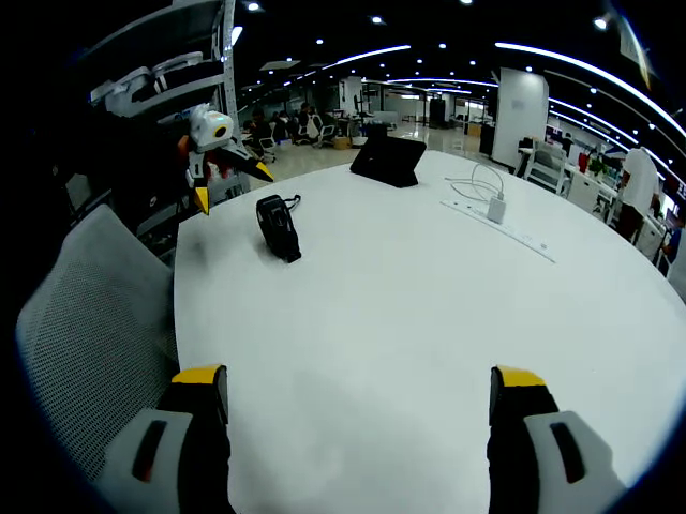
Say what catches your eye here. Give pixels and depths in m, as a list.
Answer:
- tape measure (279, 227): 0.328 m

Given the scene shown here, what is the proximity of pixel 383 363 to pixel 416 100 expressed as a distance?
6.840m

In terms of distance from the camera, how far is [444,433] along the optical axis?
5.86 inches

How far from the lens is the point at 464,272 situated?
31.4 cm

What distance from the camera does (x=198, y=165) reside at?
0.299m

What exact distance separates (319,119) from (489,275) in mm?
5532

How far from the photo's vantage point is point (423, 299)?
0.278m

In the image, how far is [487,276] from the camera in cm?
30.3

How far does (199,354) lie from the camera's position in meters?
0.215

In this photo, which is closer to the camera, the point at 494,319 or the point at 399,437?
the point at 399,437

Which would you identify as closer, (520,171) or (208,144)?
(208,144)

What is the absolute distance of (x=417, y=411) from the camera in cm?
17.0

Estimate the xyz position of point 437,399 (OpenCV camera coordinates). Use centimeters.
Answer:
(8.1, 13.0, 17.6)

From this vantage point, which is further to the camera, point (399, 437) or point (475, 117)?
point (475, 117)

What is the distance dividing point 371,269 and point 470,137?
6.326 metres

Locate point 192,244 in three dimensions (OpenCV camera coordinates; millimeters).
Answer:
(-358, -41, 420)

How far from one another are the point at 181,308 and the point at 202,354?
4.18 inches

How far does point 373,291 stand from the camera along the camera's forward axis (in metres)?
0.292
